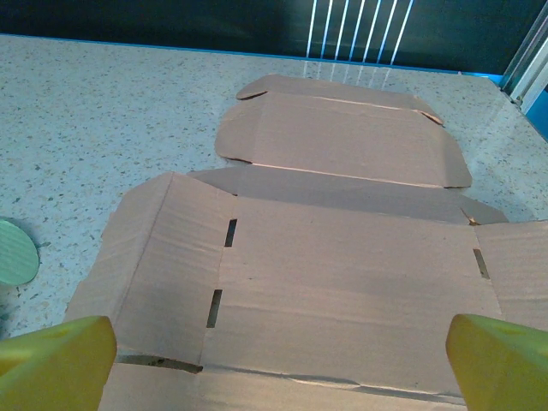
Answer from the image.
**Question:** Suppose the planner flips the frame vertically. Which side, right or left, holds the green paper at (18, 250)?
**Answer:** left

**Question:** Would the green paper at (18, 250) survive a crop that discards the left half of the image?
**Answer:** no

